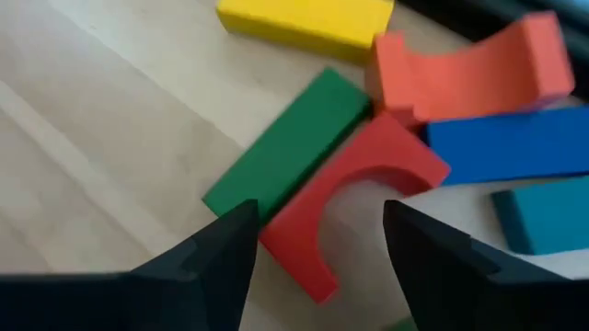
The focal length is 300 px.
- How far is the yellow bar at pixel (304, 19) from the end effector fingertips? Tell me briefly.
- Approximately 86 mm.
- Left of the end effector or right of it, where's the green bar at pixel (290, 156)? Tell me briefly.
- Left, as far as I can tell.
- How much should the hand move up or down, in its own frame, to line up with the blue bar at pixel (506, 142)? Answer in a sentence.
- The gripper's vertical error to the blue bar at pixel (506, 142), expressed in its own frame, is 26 mm up.
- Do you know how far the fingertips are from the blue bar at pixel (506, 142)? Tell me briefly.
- Around 74 mm, I'd say.
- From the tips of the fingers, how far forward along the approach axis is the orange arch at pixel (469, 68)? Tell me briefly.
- Close to 27 mm.
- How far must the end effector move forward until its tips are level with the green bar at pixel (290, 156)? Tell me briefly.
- Approximately 16 mm.
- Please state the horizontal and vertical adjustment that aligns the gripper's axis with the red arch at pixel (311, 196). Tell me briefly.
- About 5 mm to the left and 11 mm up.
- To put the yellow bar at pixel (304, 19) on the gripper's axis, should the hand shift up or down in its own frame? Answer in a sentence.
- For pointing at the yellow bar at pixel (304, 19), the required vertical shift in gripper coordinates is up.
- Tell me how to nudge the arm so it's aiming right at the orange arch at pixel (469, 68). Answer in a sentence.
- The offset is 57 mm to the right and 51 mm up.
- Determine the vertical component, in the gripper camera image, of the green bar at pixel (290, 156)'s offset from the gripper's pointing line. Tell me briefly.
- Roughly 18 mm up.
